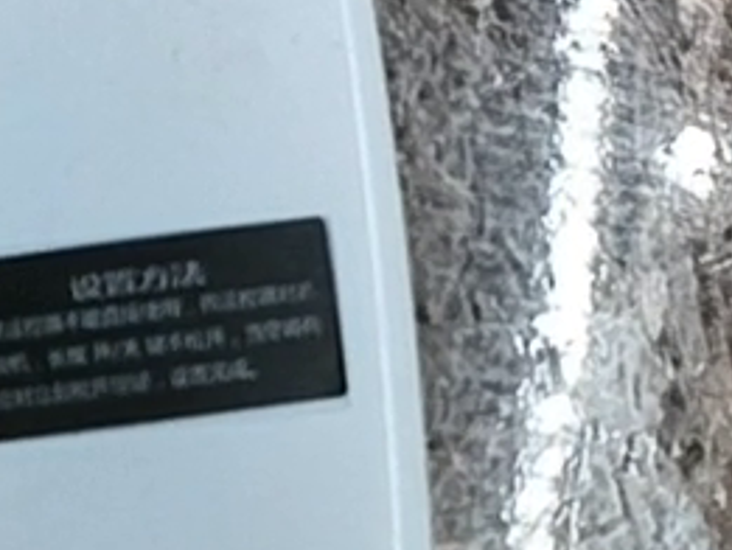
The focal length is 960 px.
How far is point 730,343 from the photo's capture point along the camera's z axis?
0.119 metres

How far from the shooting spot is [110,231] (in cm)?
8.5

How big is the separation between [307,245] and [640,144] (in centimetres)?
5.1

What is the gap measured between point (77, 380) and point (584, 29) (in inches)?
2.97

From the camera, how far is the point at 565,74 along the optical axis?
4.59 inches

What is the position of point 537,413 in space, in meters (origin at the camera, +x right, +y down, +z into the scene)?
(0.020, 0.016, 0.112)

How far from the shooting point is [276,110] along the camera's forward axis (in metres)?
0.089

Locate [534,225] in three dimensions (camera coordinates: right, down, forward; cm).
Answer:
(2.0, -0.6, 11.4)

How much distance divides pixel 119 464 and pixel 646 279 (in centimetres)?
6.8

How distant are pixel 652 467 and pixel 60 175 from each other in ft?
0.255

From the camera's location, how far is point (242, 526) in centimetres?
8.7

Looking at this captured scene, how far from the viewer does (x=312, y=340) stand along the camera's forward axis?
89mm

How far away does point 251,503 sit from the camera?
8.7 centimetres

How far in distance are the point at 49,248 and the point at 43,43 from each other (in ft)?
0.064

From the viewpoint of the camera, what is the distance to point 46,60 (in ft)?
0.280

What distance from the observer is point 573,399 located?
0.113m

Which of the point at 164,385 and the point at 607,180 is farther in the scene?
the point at 607,180

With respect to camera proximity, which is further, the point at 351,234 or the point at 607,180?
the point at 607,180

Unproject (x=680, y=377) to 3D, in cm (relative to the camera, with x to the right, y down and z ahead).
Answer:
(4.0, 1.2, 11.7)

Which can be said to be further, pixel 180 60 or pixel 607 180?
pixel 607 180
